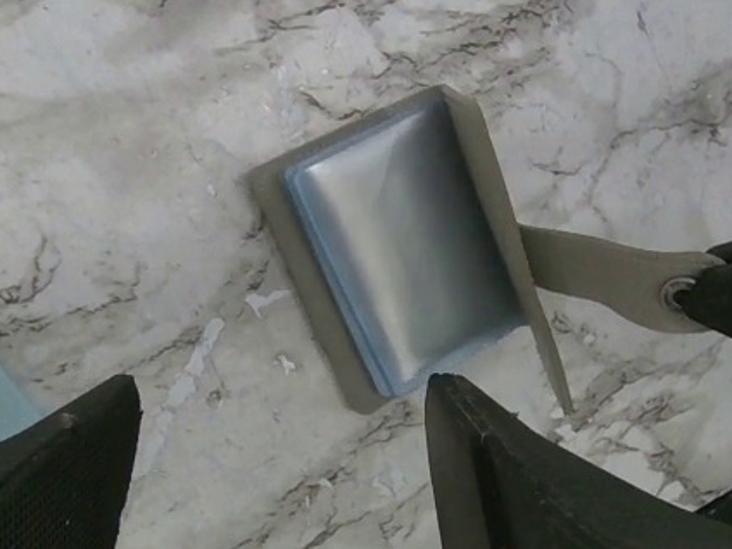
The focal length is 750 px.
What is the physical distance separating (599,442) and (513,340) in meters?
0.076

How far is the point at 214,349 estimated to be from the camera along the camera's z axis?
10.51 inches

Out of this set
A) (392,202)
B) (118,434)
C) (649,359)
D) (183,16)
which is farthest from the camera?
(649,359)

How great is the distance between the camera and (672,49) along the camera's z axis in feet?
1.236

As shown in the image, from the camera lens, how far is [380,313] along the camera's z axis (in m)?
0.285

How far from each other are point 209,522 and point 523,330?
15.7 cm

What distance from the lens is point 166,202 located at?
257 millimetres

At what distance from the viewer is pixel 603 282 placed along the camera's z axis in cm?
19.5

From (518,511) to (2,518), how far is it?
0.193 ft

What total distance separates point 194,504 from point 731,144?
32.2cm

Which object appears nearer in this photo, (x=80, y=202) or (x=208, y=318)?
(x=80, y=202)

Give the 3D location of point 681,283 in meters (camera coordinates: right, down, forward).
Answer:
(0.073, 0.002, 0.178)

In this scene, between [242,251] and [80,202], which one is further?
[242,251]

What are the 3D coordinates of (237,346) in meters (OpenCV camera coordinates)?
(-0.047, 0.026, 0.271)

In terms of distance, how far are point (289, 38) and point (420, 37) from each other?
2.28 inches

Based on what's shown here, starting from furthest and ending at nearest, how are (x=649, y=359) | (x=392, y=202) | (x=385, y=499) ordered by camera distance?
(x=649, y=359) > (x=385, y=499) > (x=392, y=202)

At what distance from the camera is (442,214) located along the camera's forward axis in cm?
29.0

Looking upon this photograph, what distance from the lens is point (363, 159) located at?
273 mm

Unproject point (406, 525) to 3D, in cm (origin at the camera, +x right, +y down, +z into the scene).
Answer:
(1.6, 10.4, 30.9)

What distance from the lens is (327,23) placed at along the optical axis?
28.6 centimetres

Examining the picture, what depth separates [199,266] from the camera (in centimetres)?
26.3

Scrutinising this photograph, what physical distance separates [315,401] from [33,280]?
4.42 inches

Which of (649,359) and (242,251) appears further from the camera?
(649,359)
